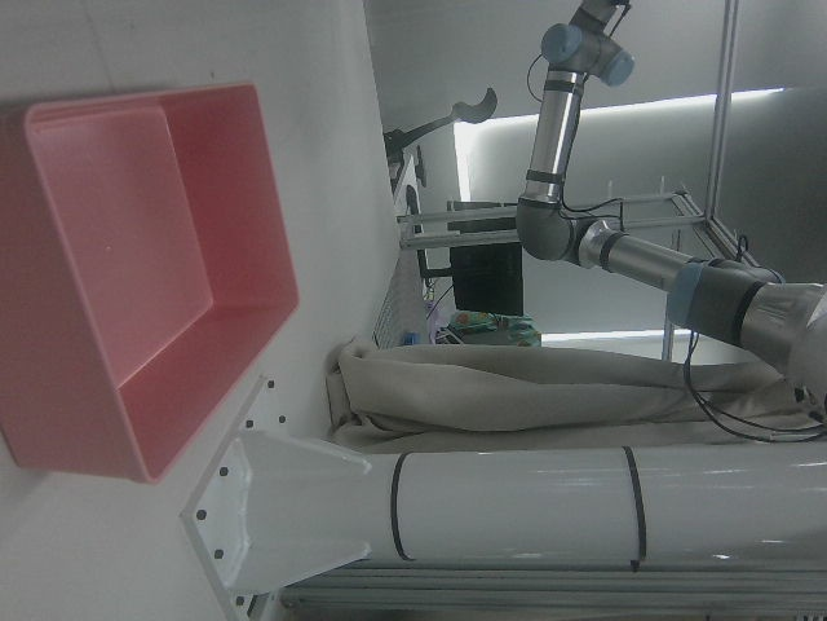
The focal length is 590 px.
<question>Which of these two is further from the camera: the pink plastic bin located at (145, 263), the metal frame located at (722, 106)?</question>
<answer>the metal frame</answer>
